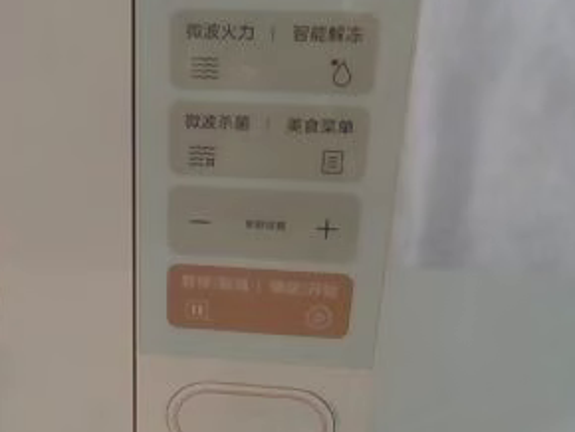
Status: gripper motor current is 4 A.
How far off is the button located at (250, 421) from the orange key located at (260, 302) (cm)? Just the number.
4.6
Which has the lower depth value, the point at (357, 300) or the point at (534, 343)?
point at (357, 300)
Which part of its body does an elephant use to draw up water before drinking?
An elephant uses its trunk to draw up water before squirting it into its mouth.
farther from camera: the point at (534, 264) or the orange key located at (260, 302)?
point at (534, 264)
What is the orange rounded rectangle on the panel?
It is a control button bearing a pause symbol and faint Chinese lettering.
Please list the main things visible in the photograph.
The photograph shows a pale appliance panel with several labelled buttons, a rounded outline beneath them, and a blurred pale background.
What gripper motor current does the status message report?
It reports 4 A.
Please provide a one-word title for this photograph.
Controls
